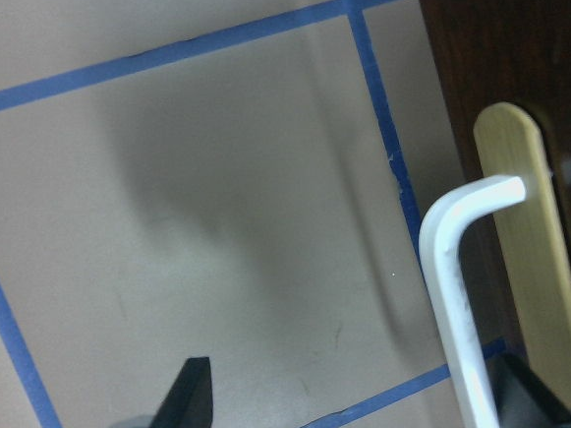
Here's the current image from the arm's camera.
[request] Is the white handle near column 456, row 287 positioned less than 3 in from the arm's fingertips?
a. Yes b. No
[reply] a
